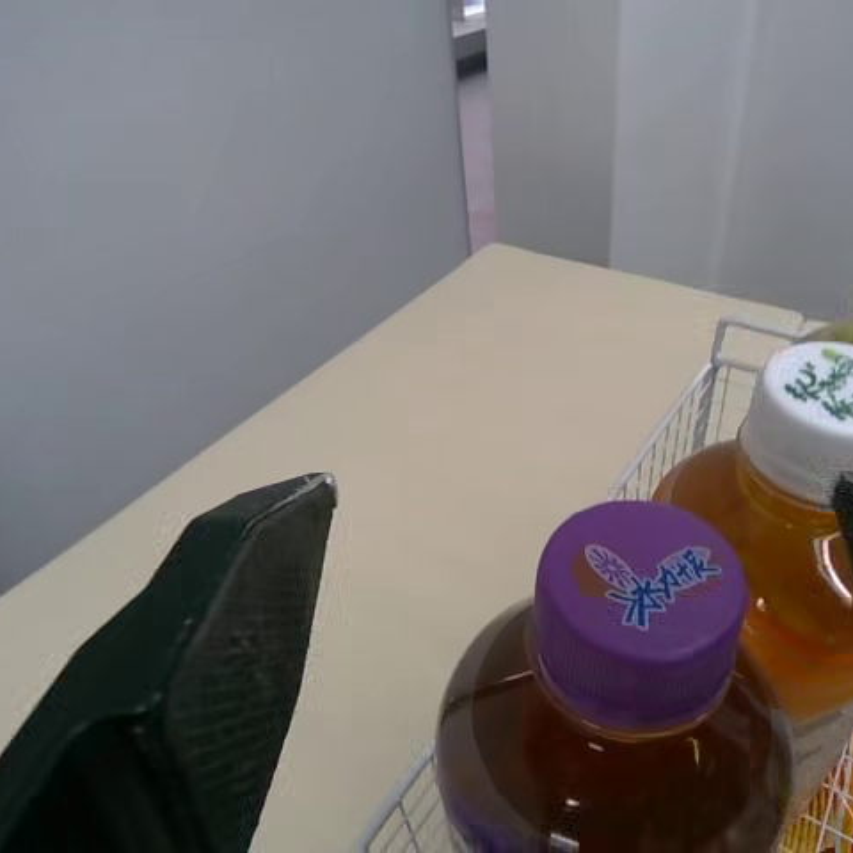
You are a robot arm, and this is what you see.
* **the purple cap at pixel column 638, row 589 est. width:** 2.8 centimetres.
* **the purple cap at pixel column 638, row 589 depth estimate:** 9.3 centimetres.
